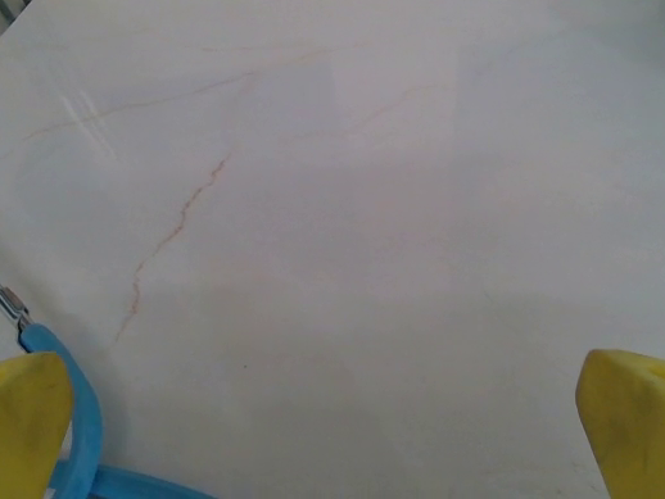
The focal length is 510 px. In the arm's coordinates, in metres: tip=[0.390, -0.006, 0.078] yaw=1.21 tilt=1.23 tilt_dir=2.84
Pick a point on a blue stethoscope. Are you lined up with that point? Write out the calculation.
Blue stethoscope: at (77, 479)
Spot straight below the gripper: (357, 477)
Offset right in the picture ≈ -0.078 m
Offset up in the picture ≈ -0.001 m
Picture right, in the arm's axes = (cos(yaw), sin(yaw)) = (cos(1.21), sin(1.21)) = (0.353, 0.936)
Picture up, in the arm's axes = (-sin(yaw), cos(yaw)) = (-0.936, 0.353)
Move = offset right * picture right + offset up * picture up = -0.078 * (0.353, 0.936) + (-0.001) * (-0.936, 0.353) = (-0.027, -0.073) m
Target = tip + move = (0.390, -0.006) + (-0.027, -0.073) = (0.363, -0.079) m
Length of the move = sqrt((-0.027)^2 + (-0.073)^2) = 0.078 m
Lined up (within 0.02 m)? 0.078 >= 0.02, so no
